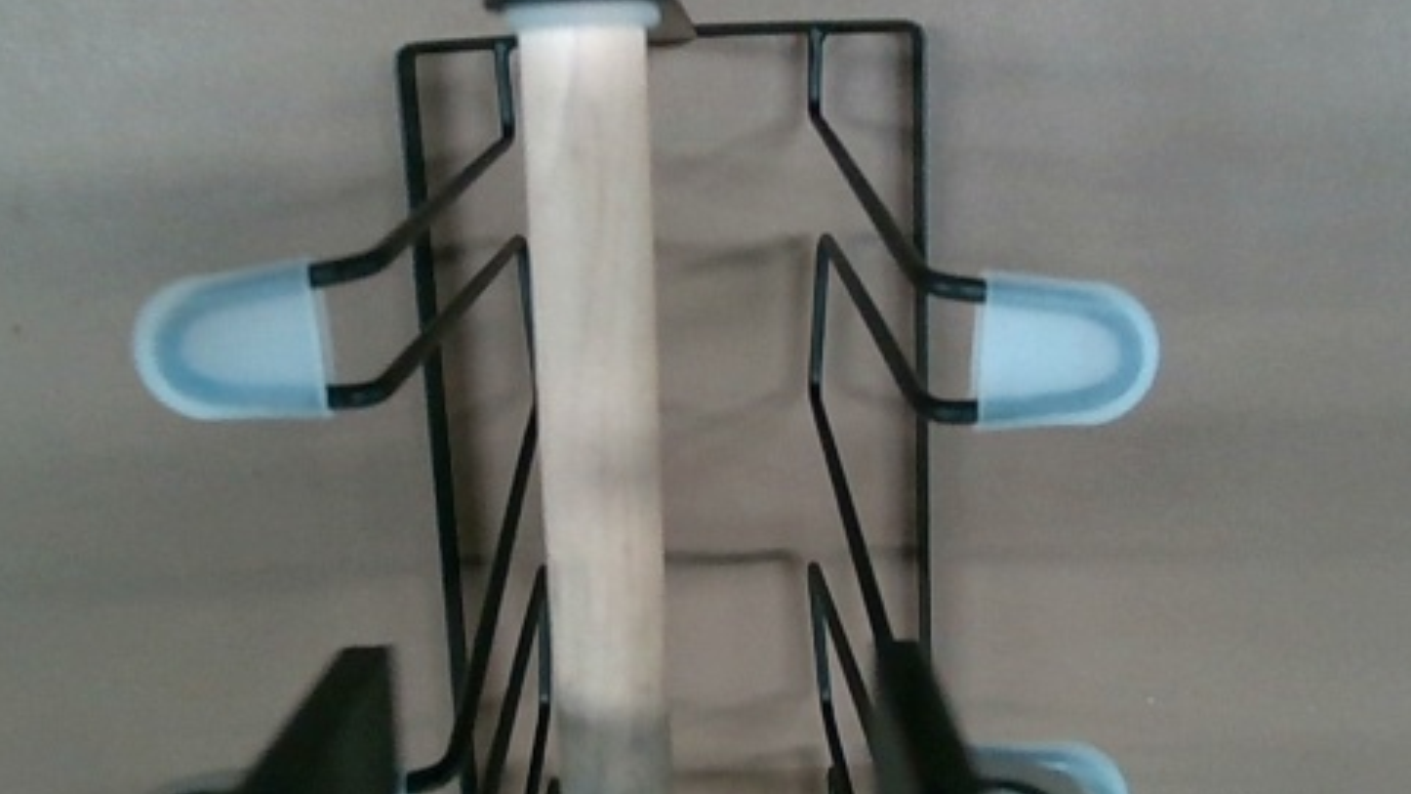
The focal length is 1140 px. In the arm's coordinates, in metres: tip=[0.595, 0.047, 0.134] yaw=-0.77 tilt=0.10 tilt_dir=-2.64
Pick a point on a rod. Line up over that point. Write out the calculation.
Rod: at (624, 780)
Going straight down, the gripper lands at: (634, 691)
Offset right in the image ≈ 0.002 m
Offset up in the image ≈ 0.007 m (measured in the arm's xy plane; from this camera angle, the point appears below the landing spot)
Image right, in the arm's axes = (cos(yaw), sin(yaw)) = (cos(-0.77), sin(-0.77)) = (0.718, -0.696)
Image up, in the arm's axes = (-sin(yaw), cos(yaw)) = (0.696, 0.718)
Move = offset right × image right + offset up × image up = 0.002 × (0.718, -0.696) + 0.007 × (0.696, 0.718) = (0.006, 0.004) m
Target = tip + move = (0.595, 0.047) + (0.006, 0.004) = (0.601, 0.051) m
Distance to move = √(0.006² + 0.004²) = 0.007 m
Lined up before moving (within 0.02 m)? 0.007 < 0.02, so yes
